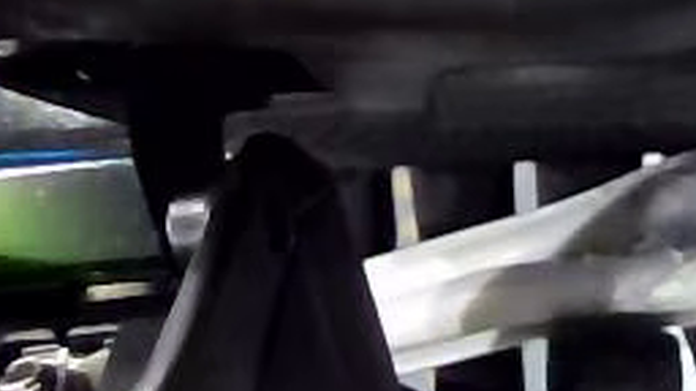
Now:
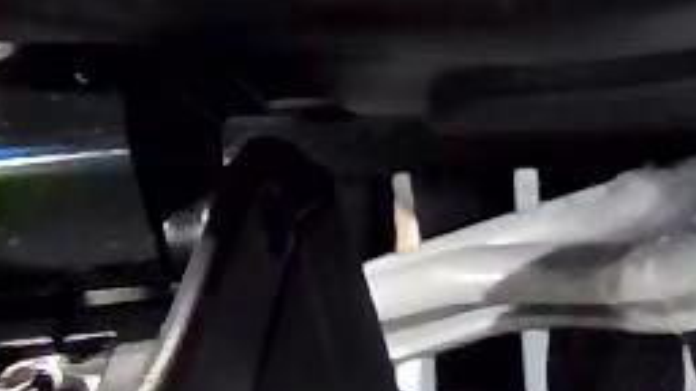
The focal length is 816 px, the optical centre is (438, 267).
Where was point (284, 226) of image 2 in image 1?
on the gripper
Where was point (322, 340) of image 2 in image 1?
on the gripper
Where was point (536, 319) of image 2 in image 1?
on the gripper
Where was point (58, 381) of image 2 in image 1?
on the gripper
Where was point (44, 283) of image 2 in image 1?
on the gripper
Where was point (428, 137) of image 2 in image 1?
on the gripper
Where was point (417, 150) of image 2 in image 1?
on the gripper
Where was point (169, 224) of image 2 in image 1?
on the gripper
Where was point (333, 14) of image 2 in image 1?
on the gripper
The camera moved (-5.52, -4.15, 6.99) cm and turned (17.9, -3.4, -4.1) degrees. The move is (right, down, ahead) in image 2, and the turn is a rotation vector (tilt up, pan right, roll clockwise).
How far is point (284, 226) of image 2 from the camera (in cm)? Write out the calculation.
Match in image 1: it moves with the camera, so can't triangulate
Depth ~ 6.1 cm
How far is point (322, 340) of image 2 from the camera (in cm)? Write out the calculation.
Match in image 1: it moves with the camera, so can't triangulate
Depth ~ 6.4 cm
